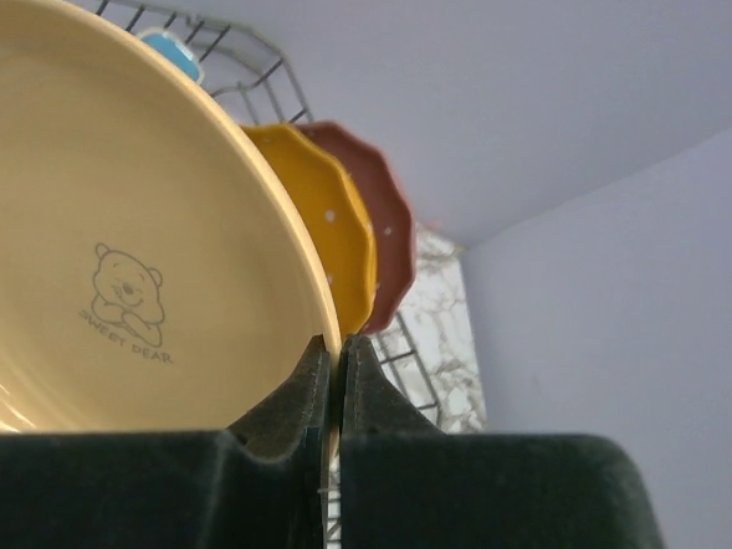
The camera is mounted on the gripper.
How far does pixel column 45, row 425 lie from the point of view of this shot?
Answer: 18cm.
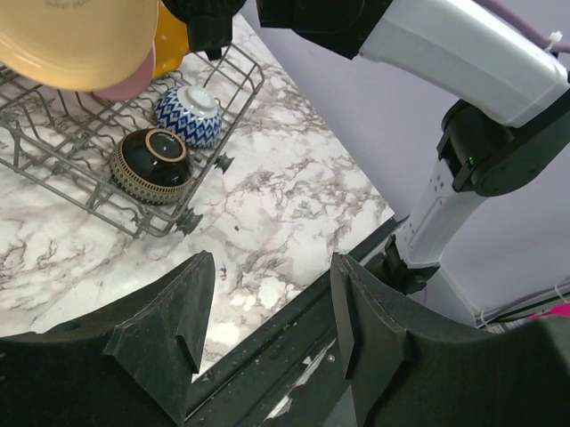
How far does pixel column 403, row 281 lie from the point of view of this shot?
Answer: 57cm.
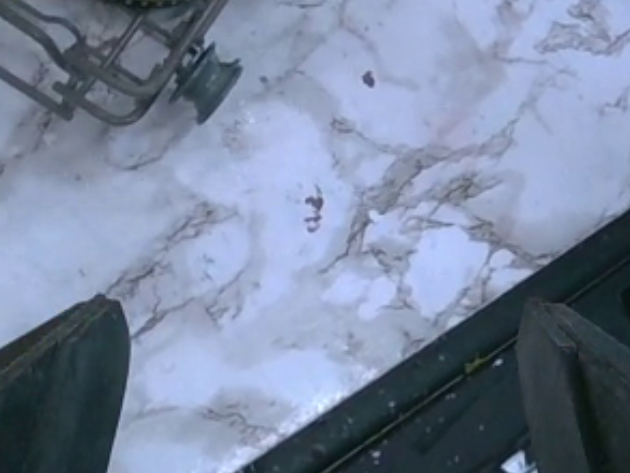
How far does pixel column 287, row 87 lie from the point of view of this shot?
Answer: 44cm.
